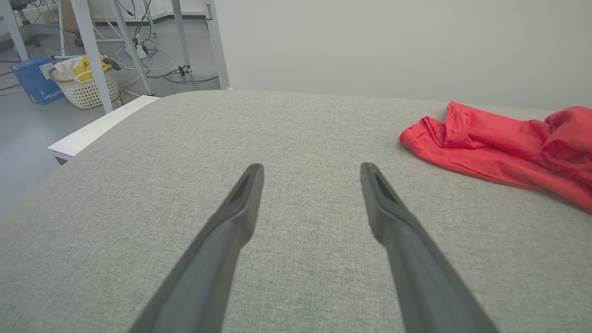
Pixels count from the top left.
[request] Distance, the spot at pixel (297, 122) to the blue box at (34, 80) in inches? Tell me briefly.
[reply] Approximately 60.7 in.
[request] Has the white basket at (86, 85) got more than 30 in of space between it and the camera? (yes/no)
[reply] yes
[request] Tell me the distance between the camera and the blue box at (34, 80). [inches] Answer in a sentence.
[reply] That's 44.1 in.
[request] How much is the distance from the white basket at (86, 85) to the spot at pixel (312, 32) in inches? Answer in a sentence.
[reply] I'd say 44.6 in.
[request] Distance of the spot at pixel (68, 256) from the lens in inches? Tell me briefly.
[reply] 7.5 in, roughly.
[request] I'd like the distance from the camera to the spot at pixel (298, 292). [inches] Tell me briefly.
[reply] Somewhere near 6.5 in.
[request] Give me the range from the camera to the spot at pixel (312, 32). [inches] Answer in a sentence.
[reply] The depth is 21.8 in.
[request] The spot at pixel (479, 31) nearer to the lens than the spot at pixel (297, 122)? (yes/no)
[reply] no
